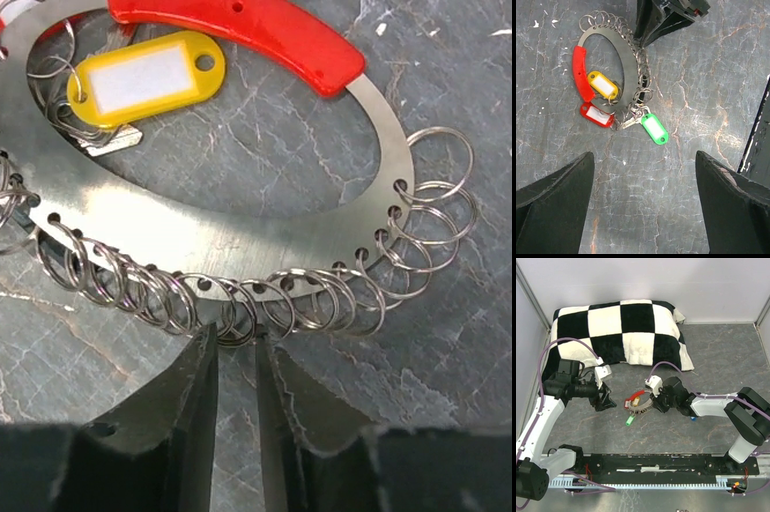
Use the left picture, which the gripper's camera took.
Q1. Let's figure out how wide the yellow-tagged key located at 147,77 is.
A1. 0.022 m

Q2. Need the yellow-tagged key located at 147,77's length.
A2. 0.049 m

